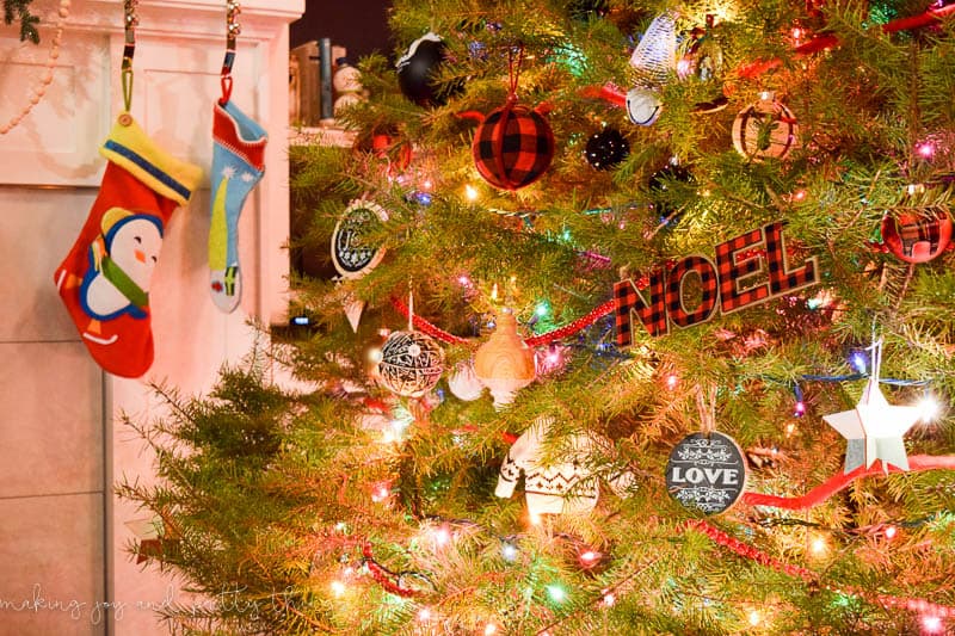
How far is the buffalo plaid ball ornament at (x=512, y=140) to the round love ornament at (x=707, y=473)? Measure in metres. 0.41
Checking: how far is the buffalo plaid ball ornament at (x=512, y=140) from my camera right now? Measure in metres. 1.60
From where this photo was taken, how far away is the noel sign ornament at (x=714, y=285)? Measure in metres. 1.40
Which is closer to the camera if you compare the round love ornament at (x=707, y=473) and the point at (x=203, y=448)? round love ornament at (x=707, y=473)
